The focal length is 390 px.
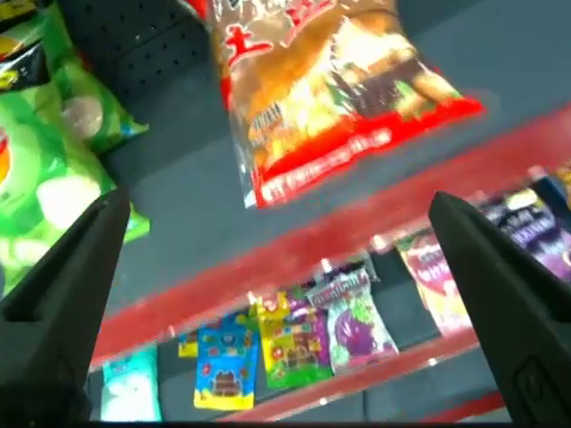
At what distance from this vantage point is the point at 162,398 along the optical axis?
694 millimetres

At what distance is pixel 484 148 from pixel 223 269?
0.203 m

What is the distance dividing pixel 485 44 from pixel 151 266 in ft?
1.074

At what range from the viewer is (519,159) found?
0.279 m

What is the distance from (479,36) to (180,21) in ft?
1.016

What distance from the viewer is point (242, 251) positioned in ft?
0.974

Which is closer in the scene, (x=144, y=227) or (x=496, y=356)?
(x=496, y=356)

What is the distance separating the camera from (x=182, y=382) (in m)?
0.693

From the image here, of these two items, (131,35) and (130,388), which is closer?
(131,35)

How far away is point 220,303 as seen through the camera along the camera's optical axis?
1.007ft

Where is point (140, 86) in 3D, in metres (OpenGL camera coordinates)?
(-0.180, 0.158, -0.477)

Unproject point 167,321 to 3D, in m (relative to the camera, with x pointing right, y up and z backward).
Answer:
(-0.097, -0.088, -0.312)

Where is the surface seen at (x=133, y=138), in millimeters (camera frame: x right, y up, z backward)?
(-173, 86, -437)

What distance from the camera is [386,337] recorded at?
611mm

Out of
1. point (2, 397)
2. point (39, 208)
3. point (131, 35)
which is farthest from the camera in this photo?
point (131, 35)

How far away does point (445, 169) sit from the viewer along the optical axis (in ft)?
0.920

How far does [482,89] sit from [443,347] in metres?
0.437

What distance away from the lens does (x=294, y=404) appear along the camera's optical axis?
2.095 feet

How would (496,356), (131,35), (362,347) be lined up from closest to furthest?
1. (496,356)
2. (131,35)
3. (362,347)

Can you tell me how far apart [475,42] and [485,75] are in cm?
4.3

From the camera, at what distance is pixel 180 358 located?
71.6 centimetres

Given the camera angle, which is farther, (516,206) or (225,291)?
(516,206)
